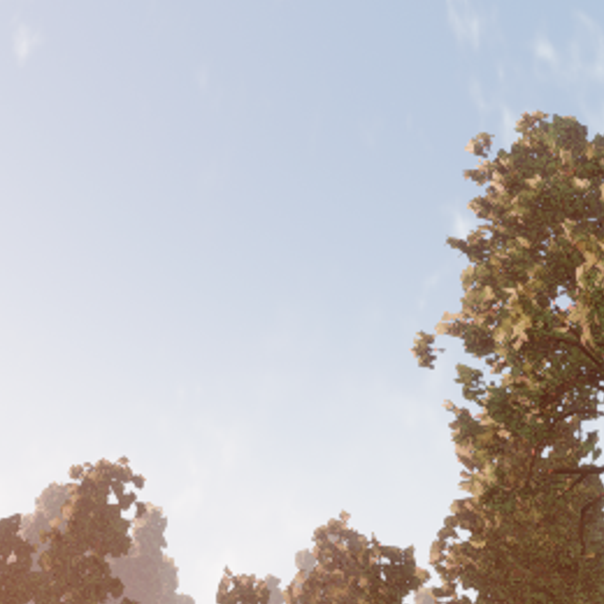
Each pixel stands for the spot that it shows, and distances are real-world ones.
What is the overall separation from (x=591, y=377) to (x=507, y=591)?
16460 mm

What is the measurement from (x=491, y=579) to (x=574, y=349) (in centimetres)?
1556

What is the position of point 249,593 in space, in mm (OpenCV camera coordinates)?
(-4100, 21317, 54884)

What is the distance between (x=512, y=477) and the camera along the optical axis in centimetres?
5150

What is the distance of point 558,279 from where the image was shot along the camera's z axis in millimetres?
43127

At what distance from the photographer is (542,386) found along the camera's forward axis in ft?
125

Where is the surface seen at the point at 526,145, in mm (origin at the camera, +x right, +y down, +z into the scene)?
(15489, -11101, 54320)

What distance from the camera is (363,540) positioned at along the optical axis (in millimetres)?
59018

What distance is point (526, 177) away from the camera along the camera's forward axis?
169 feet

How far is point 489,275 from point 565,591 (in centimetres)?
1961

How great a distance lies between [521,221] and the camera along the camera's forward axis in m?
49.8

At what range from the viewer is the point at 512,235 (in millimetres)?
49564

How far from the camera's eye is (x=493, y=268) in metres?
47.4

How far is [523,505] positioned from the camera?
46.7 metres

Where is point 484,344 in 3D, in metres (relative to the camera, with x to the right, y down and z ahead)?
(10.91, 2.62, 47.36)
